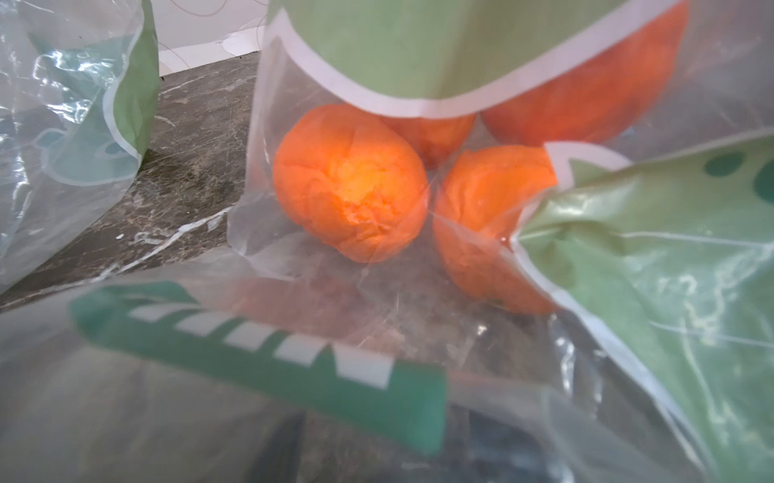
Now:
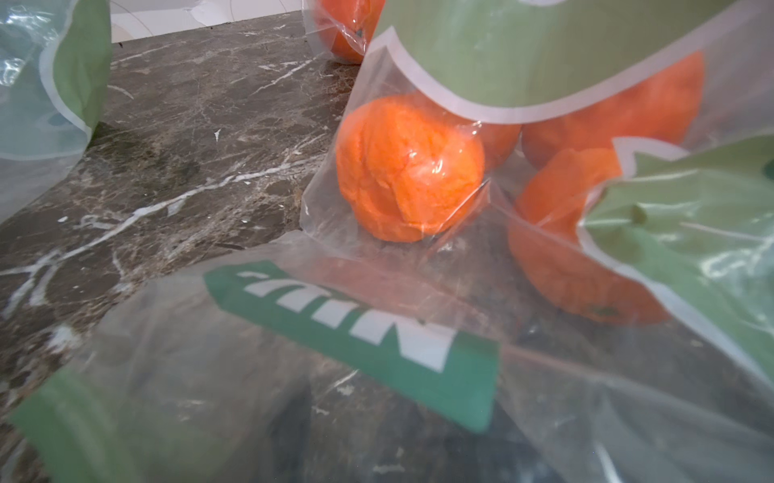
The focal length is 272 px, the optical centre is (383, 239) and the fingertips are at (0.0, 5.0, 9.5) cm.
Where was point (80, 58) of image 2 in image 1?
[134, 95]
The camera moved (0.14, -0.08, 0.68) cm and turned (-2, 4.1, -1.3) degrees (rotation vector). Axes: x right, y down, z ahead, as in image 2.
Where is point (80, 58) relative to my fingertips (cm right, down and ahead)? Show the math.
In image 1: (134, 95)
Lens distortion: small
With the camera's turn undone = (134, 95) rotated by (2, -4.1, 1.3) degrees = (94, 65)
Shift in x = 94 − 80 = 14 px
Pixels from centre = 94 − 383 = -289 px
Depth = (focal length × move right − pixels from centre × move ahead) ÷ shift = (272 × 0.14 − (-289) × 0.68) ÷ 14 = (38.08 − (-196.52)) ÷ 14 = 234.6 ÷ 14 = 16.8 cm
Right of the camera ≈ -18.9 cm
Down from the camera ≈ -10.6 cm
From the fingertips = (right, down, depth) − fingertips = (-18.9, -10.6, 16.8) − (0.0, 5.0, 9.5) = (-18.9, -15.6, 7.3) cm
Would the fingertips close on that exact spot? no
